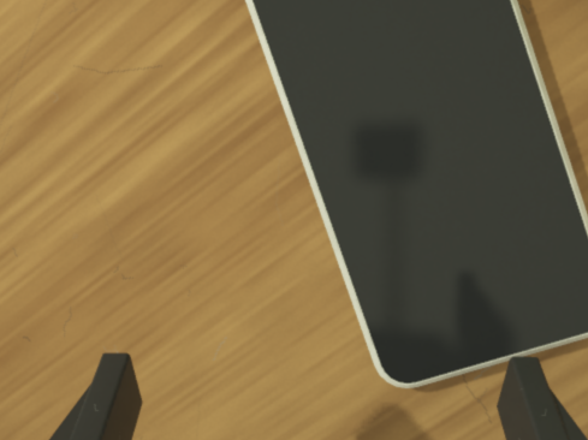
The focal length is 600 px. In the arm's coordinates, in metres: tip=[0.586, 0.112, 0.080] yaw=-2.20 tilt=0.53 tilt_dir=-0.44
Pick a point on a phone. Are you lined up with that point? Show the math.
Phone: at (426, 142)
Where the gripper would land: (337, 314)
Error right in the picture ≈ 0.025 m
Error up in the picture ≈ 0.051 m
Picture right, in the arm's axes = (cos(yaw), sin(yaw)) = (cos(-2.20), sin(-2.20)) = (-0.589, -0.808)
Picture up, in the arm's axes = (-sin(yaw), cos(yaw)) = (0.808, -0.589)
Move = error right × picture right + error up × picture up = 0.025 × (-0.589, -0.808) + 0.051 × (0.808, -0.589) = (0.026, -0.050) m
New position = tip + move = (0.586, 0.112) + (0.026, -0.050) = (0.612, 0.062) m
Length of the move = √(0.026² + (-0.050)²) = 0.056 m
Lined up (within 0.02 m)? 0.056 ≥ 0.02, so no
